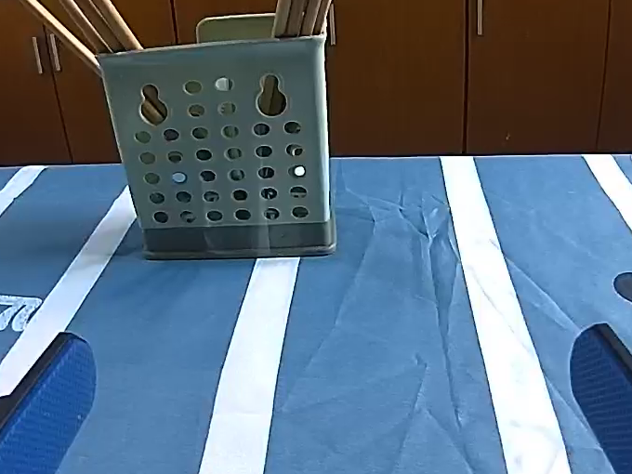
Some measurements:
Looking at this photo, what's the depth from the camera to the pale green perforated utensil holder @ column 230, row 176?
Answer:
34.8 centimetres
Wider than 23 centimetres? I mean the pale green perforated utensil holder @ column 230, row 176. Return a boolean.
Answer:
false
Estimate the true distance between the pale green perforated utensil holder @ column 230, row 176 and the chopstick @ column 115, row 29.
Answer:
11.2 centimetres
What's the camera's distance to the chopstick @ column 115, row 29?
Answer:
29.6 centimetres
